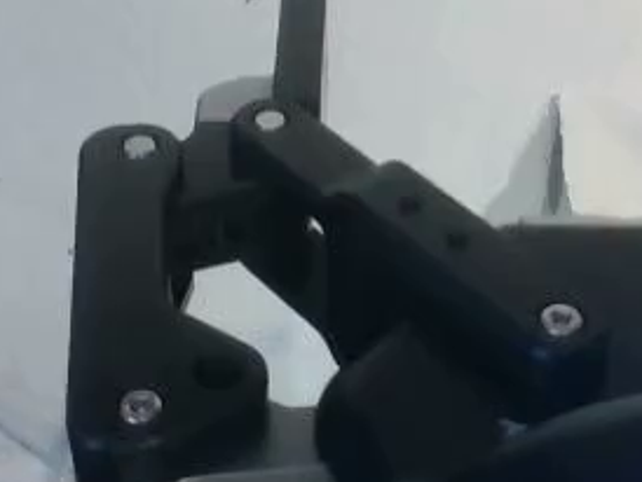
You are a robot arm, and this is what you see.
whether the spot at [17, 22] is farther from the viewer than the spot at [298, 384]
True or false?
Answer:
False.
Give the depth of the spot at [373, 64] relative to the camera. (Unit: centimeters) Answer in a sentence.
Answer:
The image puts the spot at [373, 64] at a depth of 68.3 centimeters.
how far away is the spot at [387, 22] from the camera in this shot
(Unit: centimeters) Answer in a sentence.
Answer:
The spot at [387, 22] lies at roughly 66.3 centimeters from the camera.
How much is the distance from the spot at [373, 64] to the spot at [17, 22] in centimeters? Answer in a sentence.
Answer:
The distance of the spot at [373, 64] from the spot at [17, 22] is about 16.9 centimeters.
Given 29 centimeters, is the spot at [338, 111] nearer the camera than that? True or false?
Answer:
False.
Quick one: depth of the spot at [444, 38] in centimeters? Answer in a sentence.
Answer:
The spot at [444, 38] is at a depth of 66.8 centimeters.
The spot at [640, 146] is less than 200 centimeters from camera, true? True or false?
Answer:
True.
